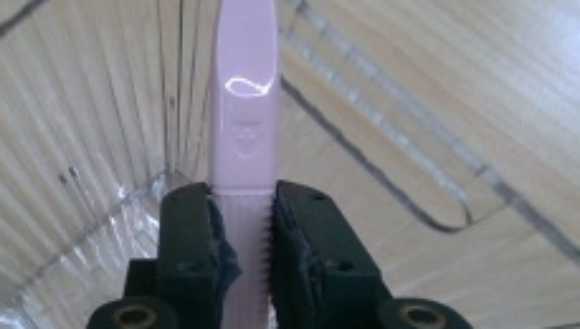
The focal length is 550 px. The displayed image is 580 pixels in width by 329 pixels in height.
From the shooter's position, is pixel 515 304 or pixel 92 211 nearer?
pixel 515 304

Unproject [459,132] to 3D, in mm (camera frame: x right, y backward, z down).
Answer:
(66, -236, -12)

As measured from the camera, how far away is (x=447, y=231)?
0.11m

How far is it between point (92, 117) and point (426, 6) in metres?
0.17

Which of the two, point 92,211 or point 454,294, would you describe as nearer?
point 454,294

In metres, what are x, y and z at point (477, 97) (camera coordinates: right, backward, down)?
(0.075, -0.243, -0.027)

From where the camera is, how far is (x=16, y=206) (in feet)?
0.45

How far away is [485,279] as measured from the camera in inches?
4.34

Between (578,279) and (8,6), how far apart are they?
8.80 inches

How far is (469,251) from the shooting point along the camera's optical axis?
4.28 inches

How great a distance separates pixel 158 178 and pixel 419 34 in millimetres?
128

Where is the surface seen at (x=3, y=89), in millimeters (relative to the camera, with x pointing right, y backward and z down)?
(-57, -103, -15)

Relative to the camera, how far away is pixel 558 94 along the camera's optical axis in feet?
0.82

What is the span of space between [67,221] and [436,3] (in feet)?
0.60

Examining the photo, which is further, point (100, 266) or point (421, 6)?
point (421, 6)

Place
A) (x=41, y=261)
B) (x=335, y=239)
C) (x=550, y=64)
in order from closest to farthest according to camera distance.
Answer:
(x=335, y=239) → (x=41, y=261) → (x=550, y=64)

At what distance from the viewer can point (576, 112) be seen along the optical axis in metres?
0.25

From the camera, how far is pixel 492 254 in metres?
0.10

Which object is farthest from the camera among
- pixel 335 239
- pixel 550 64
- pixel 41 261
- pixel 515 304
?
pixel 550 64

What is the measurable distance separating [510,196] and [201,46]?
0.257ft

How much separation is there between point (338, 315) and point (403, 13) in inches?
7.88

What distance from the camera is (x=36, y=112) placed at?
0.382 ft

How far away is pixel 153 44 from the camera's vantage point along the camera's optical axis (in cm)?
13.2
